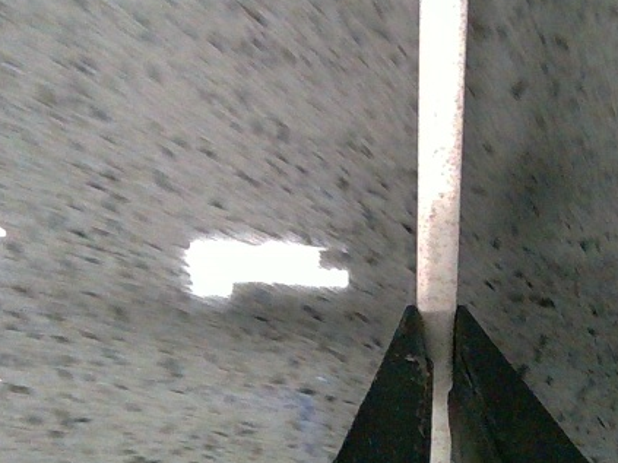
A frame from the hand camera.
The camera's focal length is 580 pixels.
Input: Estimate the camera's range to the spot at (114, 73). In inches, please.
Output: 5.0 in
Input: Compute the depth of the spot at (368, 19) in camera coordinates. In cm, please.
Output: 12.2 cm
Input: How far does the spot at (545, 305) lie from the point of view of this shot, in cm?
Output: 12.3 cm
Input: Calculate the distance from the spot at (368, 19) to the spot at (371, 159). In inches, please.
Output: 1.2 in
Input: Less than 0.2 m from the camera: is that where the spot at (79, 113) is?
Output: yes
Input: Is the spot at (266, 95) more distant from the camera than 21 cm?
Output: no
